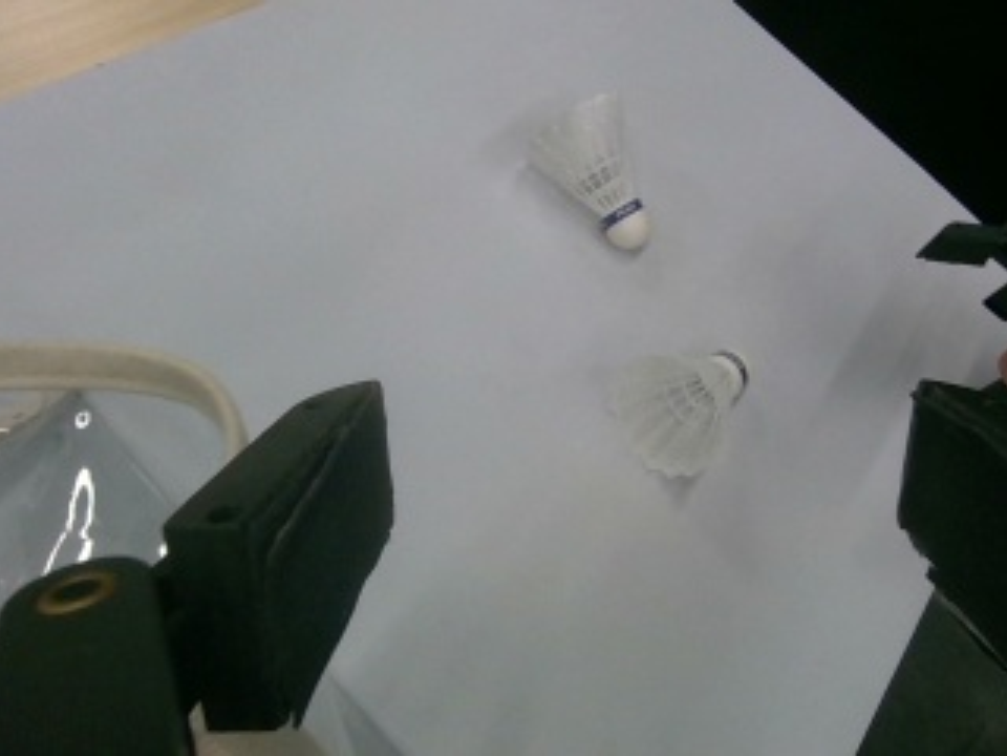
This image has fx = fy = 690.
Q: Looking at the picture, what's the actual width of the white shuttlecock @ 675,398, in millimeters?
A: approximately 59 mm
